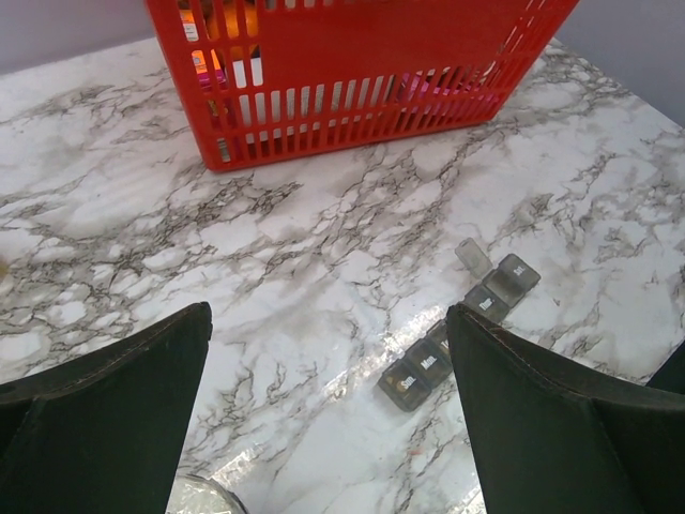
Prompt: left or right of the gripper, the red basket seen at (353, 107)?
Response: right

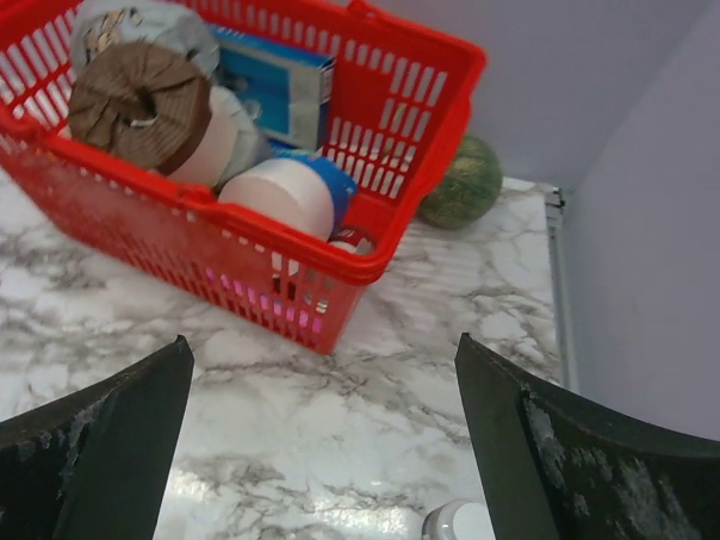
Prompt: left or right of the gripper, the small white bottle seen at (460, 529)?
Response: right

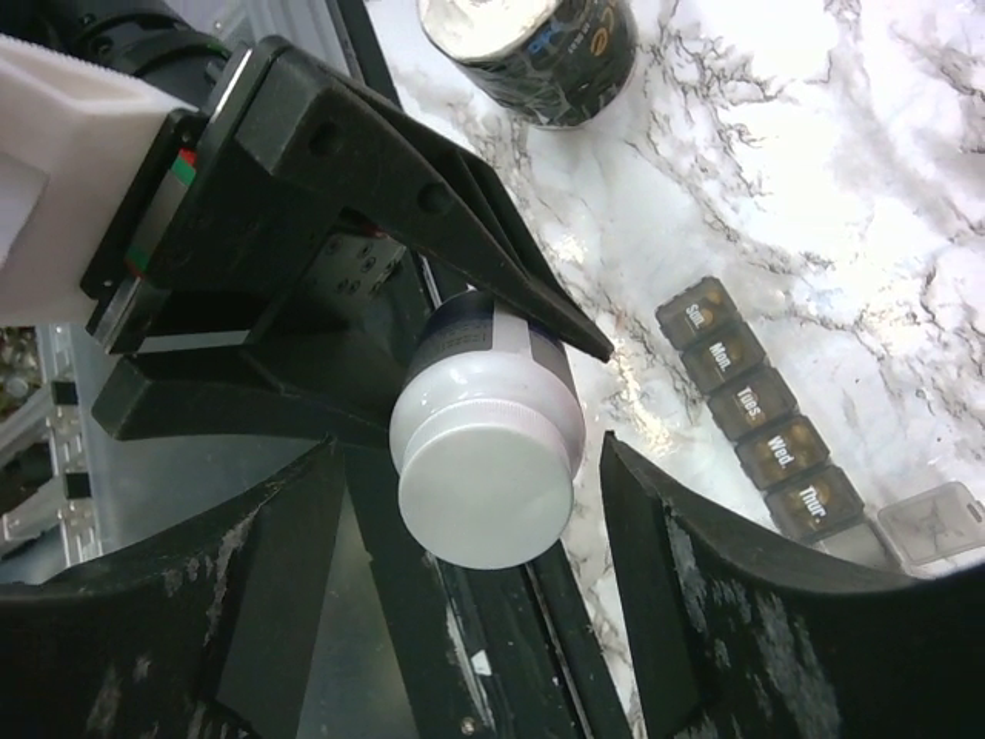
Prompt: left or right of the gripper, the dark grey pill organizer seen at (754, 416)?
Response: right

